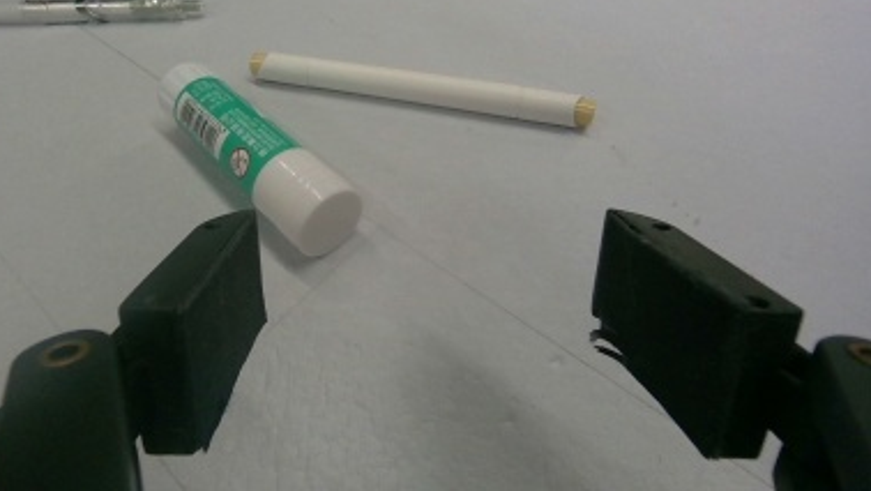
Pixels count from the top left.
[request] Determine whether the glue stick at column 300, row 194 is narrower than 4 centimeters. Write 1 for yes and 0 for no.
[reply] 1
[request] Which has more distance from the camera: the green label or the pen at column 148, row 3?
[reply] The pen
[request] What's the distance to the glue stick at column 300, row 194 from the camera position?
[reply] 15.1 centimeters
